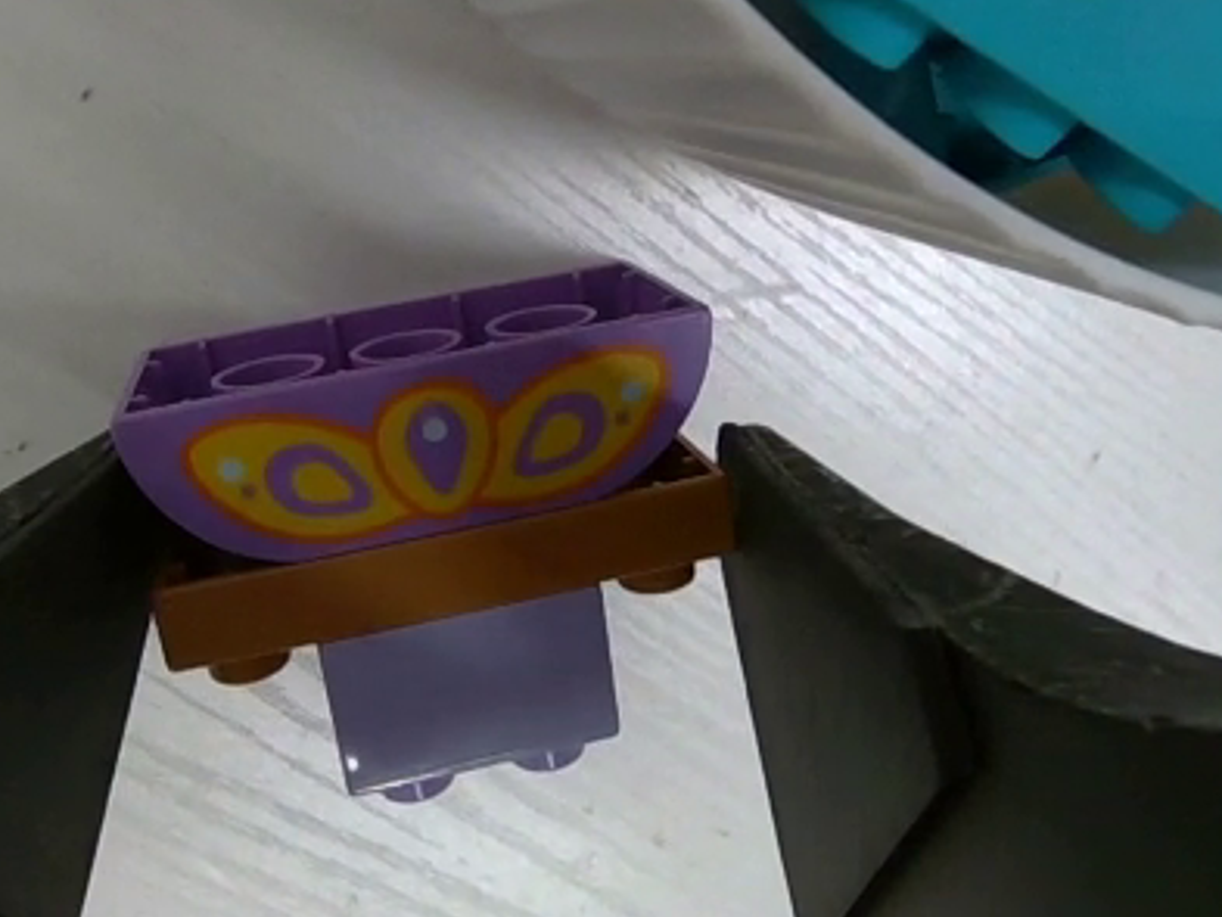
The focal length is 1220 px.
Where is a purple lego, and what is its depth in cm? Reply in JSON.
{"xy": [495, 402], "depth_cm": 12.6}
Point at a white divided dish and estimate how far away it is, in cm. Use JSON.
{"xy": [698, 76], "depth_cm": 7.4}
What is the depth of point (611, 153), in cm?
15.7
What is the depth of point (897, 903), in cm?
8.8
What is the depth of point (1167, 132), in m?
0.077
